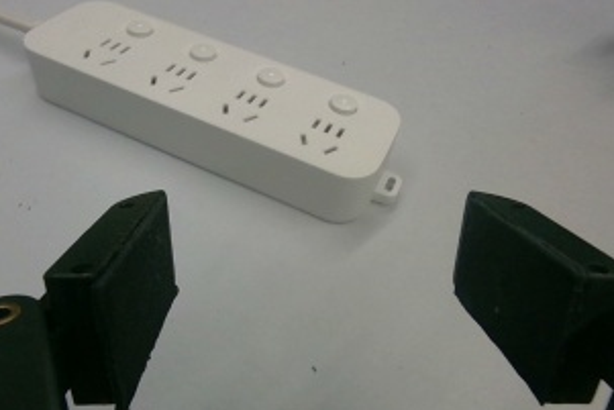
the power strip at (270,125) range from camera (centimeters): 21
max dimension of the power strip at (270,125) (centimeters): 21
